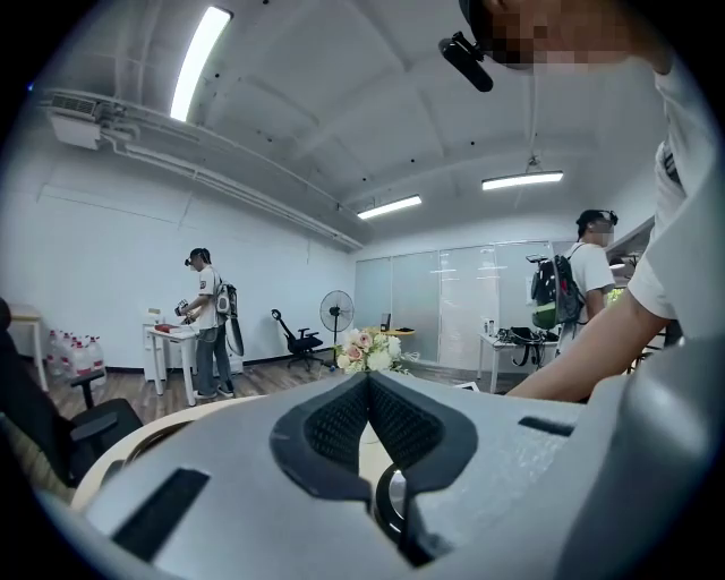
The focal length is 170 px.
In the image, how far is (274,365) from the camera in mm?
2713

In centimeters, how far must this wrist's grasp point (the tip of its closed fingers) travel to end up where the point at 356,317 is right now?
445.9

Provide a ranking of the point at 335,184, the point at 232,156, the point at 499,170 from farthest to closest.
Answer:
the point at 335,184 > the point at 499,170 > the point at 232,156

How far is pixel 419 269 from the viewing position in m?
3.72

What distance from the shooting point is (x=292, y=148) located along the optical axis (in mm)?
2471

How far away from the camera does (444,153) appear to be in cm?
241.8

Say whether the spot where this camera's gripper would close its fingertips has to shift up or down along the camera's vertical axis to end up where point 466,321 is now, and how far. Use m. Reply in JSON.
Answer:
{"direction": "down", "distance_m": 0.631}

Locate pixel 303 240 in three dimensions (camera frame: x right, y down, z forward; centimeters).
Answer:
(-135.9, -103.4, 363.8)

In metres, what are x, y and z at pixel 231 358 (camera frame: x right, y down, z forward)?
(-2.032, 1.108, 2.134)

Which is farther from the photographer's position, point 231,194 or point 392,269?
point 392,269

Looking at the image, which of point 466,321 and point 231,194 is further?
point 466,321

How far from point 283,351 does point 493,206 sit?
523.6 cm

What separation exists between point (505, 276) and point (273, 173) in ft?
15.93

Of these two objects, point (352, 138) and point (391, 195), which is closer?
point (352, 138)

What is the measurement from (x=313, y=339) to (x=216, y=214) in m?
2.75

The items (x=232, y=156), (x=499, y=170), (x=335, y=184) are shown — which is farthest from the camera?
(x=335, y=184)

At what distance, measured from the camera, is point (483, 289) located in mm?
2948

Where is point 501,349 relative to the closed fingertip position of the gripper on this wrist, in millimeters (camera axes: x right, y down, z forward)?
(1509, 641, 1418)

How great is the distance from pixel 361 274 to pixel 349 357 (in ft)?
13.68

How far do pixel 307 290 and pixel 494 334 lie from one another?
11.492 ft

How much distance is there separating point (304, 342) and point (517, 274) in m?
4.14

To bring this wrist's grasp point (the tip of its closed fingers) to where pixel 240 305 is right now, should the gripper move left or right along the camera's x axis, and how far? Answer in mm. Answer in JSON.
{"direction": "left", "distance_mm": 2077}

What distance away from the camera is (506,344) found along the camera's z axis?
1519 millimetres

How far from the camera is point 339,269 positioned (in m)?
4.45

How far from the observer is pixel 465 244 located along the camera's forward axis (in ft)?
10.57

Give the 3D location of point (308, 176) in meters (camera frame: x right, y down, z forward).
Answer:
(-1.173, -2.363, 3.182)

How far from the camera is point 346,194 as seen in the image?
12.030ft
